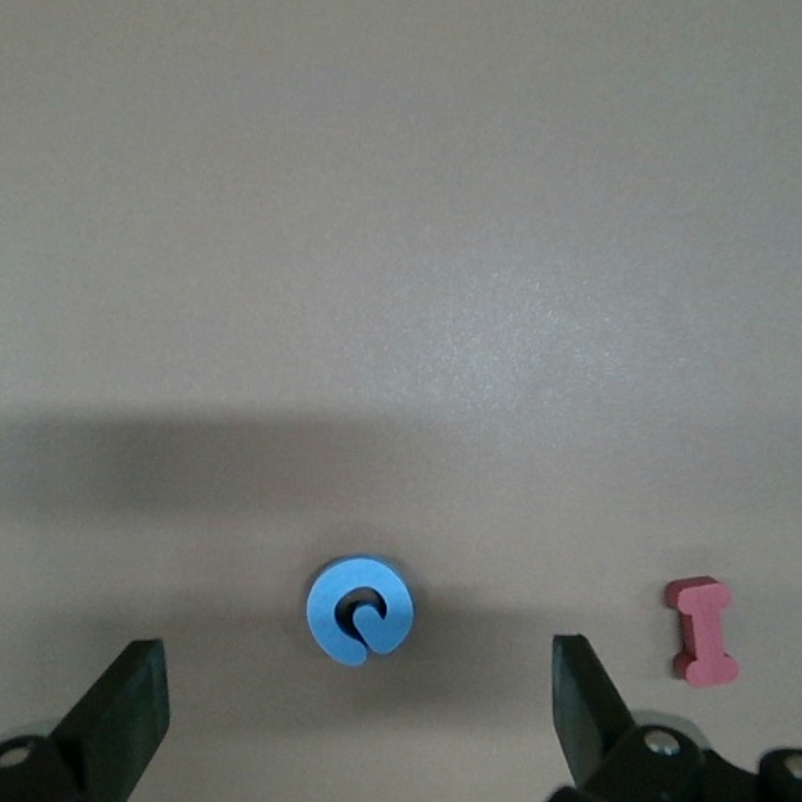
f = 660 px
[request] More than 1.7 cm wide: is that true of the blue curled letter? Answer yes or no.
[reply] yes
